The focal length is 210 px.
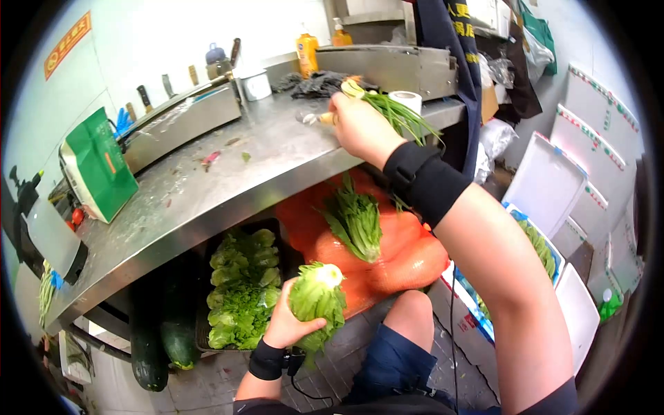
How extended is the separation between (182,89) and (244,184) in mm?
807

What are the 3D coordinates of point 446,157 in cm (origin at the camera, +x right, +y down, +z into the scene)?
(42.4, -17.8, 64.3)

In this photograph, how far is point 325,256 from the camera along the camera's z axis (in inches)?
23.59

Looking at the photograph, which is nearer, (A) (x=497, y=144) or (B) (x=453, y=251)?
(B) (x=453, y=251)

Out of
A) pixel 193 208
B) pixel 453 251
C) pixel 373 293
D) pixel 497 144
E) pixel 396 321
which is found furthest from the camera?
pixel 497 144

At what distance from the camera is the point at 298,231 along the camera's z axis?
2.652 feet

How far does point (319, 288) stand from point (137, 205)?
1.420 ft

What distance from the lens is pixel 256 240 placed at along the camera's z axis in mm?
901

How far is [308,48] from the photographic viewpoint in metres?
0.671

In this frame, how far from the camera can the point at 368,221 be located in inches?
22.04

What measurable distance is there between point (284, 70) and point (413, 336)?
98.7 centimetres

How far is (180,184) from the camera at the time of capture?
35.1 centimetres

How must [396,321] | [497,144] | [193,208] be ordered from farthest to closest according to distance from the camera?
[497,144] → [396,321] → [193,208]

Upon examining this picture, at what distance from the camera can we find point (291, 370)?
13.55 inches

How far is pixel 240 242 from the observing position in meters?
0.860

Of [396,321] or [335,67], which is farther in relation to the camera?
[335,67]

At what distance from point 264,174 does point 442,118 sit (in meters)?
0.418

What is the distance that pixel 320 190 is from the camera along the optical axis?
2.376 ft

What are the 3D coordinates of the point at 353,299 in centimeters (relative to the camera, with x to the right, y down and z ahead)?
(8.8, 28.4, 61.1)

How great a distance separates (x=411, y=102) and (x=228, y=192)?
0.381m

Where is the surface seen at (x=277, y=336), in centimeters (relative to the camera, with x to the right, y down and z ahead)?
(-8.5, 22.9, 32.3)

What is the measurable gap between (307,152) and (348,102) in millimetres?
104

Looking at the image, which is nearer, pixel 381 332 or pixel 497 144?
pixel 381 332
